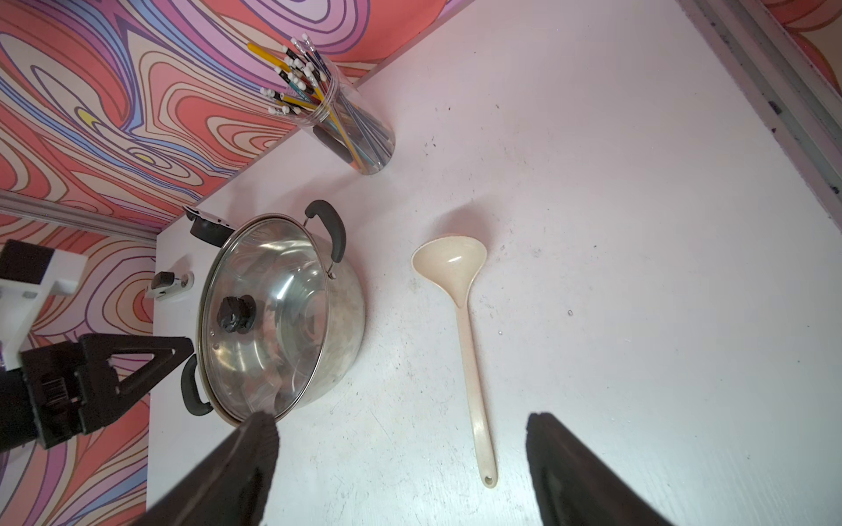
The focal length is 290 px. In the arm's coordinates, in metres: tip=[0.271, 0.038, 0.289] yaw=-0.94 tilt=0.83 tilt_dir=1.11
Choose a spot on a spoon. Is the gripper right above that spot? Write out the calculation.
Spoon: at (464, 318)
Going straight down, the gripper lands at: (519, 367)
Offset right in the image ~ -0.062 m
Offset up in the image ~ 0.054 m
Image right, in the arm's axes = (cos(yaw), sin(yaw)) = (cos(-0.94), sin(-0.94)) = (0.590, -0.808)
Image up, in the arm's axes = (-sin(yaw), cos(yaw)) = (0.808, 0.590)
Move = offset right * image right + offset up * image up = -0.062 * (0.590, -0.808) + 0.054 * (0.808, 0.590) = (0.007, 0.082) m
Target = tip + move = (0.271, 0.038) + (0.007, 0.082) = (0.278, 0.120) m
Length of the move = sqrt(0.007**2 + 0.082**2) = 0.082 m
Lined up (within 0.02 m)? 0.082 >= 0.02, so no
